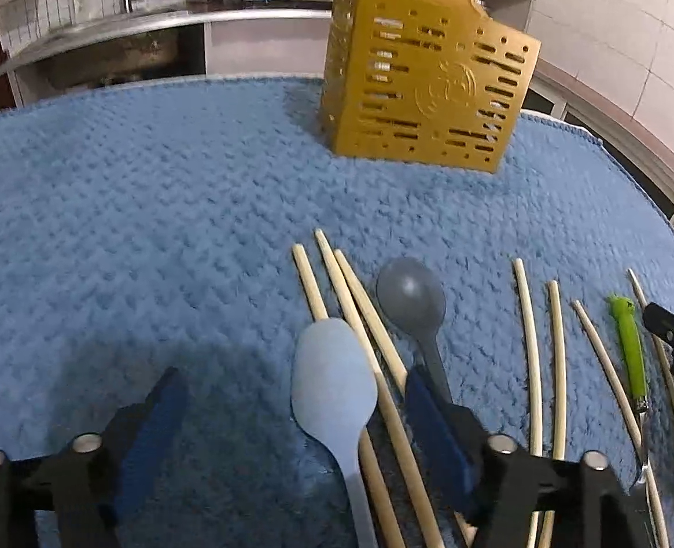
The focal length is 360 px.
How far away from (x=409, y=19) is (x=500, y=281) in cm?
17.3

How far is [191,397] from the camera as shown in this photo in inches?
4.90

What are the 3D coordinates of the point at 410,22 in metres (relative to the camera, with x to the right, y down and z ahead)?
(0.053, -0.161, 0.186)

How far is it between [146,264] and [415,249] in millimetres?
147

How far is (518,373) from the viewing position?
15.7cm

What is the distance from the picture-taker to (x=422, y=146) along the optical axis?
262mm

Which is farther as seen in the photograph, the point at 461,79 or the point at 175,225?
the point at 461,79

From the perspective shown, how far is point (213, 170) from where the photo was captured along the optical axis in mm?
224

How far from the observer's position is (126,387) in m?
0.120

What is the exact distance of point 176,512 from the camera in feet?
0.309

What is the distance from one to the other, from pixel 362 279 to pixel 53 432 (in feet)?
0.525

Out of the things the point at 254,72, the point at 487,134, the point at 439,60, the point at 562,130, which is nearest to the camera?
the point at 439,60

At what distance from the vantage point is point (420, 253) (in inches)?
7.89

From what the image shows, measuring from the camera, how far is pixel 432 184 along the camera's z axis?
253 mm

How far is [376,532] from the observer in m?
0.102

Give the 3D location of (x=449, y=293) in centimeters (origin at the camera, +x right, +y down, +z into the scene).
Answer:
(6.0, 1.0, 18.5)

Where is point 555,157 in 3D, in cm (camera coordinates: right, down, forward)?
(27.6, -14.4, 36.8)

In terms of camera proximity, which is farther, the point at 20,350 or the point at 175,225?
the point at 175,225

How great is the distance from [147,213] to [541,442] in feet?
0.791

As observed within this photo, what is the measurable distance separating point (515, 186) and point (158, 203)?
0.935 feet

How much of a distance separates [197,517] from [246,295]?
0.099 meters

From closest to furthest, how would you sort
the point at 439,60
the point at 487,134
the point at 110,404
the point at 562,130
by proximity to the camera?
1. the point at 110,404
2. the point at 439,60
3. the point at 487,134
4. the point at 562,130

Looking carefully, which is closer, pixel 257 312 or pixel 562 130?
pixel 257 312
